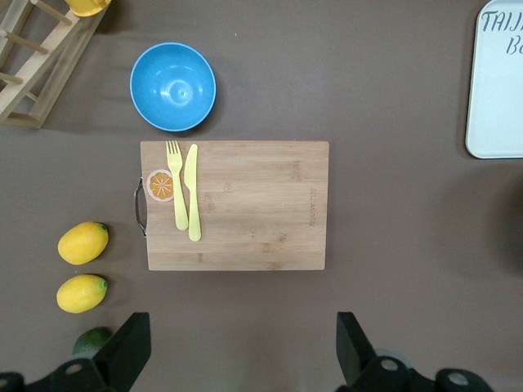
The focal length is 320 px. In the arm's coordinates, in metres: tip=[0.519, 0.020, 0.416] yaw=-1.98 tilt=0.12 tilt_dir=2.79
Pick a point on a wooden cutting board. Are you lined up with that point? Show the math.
Wooden cutting board: pixel (262, 189)
Spot straight below the gripper: (256, 188)
Offset right in the picture ~ 0.010 m
Offset up in the picture ~ -0.003 m
Picture right, in the arm's axes = (cos(yaw), sin(yaw)) = (cos(-1.98), sin(-1.98)) = (-0.398, -0.917)
Picture up, in the arm's axes = (-sin(yaw), cos(yaw)) = (0.917, -0.398)
Move = offset right * picture right + offset up * picture up = 0.010 * (-0.398, -0.917) + (-0.003) * (0.917, -0.398) = (-0.007, -0.008) m
Target = tip + move = (0.519, 0.020) + (-0.007, -0.008) = (0.512, 0.012) m
Distance to move = sqrt((-0.007)**2 + (-0.008)**2) = 0.011 m
Lined up (within 0.02 m)? 0.011 < 0.02, so yes
